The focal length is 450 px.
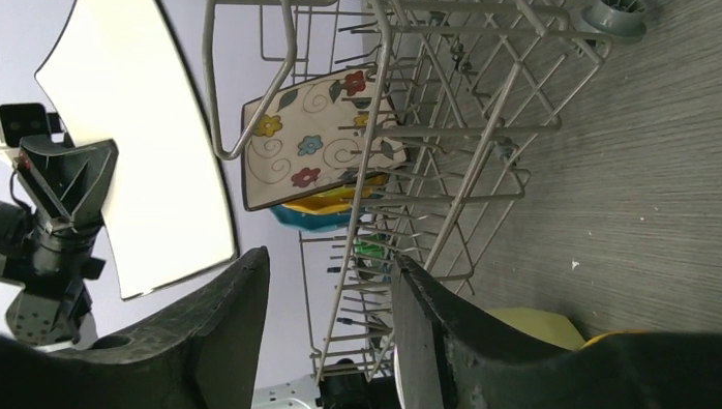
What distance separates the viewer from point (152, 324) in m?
0.082

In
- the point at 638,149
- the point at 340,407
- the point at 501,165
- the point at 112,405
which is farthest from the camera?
the point at 340,407

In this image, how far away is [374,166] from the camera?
532 millimetres

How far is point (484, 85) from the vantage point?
17.70 inches

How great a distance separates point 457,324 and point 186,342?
0.048 metres

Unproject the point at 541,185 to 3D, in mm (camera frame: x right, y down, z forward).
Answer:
(146, -15, 371)

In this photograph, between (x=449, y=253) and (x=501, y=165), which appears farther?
(x=449, y=253)

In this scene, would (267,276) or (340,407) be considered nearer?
(267,276)

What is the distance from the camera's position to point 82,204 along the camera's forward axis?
365mm

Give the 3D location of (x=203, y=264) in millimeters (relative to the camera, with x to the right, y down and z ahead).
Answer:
(-110, 42, 306)

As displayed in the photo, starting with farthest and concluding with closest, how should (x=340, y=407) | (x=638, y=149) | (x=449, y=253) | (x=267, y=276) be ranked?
(x=340, y=407), (x=449, y=253), (x=638, y=149), (x=267, y=276)

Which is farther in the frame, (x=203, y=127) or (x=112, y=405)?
(x=203, y=127)

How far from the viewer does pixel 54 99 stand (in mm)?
378

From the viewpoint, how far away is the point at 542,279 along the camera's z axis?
1.231ft

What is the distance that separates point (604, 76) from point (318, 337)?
802 millimetres

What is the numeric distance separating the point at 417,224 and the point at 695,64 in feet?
1.401

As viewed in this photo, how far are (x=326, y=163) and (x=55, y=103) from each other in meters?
0.297

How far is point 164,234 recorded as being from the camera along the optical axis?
0.332 m

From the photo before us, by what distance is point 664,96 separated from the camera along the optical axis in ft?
0.846

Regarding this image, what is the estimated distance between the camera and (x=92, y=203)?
1.211ft

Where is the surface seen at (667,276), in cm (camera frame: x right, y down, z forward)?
(17.4, 4.1, 26.2)

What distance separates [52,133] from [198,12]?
0.550 metres

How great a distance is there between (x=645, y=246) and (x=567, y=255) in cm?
7.1
